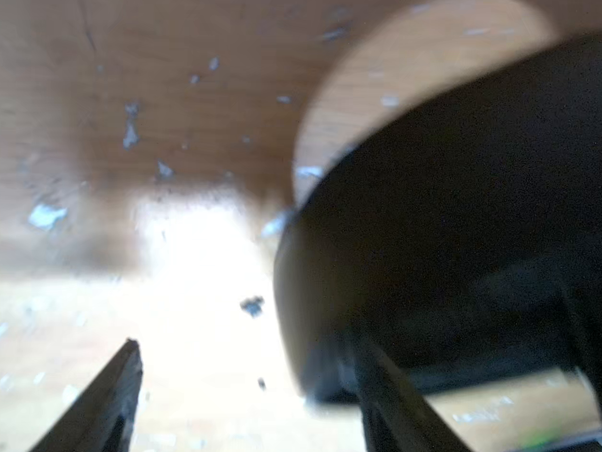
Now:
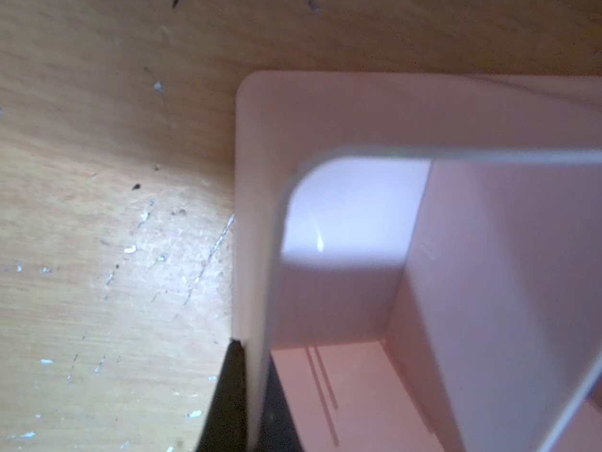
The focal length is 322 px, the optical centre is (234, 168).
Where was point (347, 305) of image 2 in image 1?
out of view
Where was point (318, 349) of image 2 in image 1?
out of view
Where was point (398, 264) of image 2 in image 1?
out of view
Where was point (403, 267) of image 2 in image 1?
out of view
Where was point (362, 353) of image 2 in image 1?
out of view
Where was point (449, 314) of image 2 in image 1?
out of view
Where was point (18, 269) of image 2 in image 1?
out of view
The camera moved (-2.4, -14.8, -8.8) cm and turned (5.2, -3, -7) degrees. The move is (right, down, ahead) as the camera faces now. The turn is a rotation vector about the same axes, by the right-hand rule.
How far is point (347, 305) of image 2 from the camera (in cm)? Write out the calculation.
In image 1: out of view, so can't triangulate
Depth ≈ 14.6 cm
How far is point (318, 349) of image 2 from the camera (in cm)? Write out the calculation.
In image 1: out of view, so can't triangulate
Depth ≈ 15.1 cm
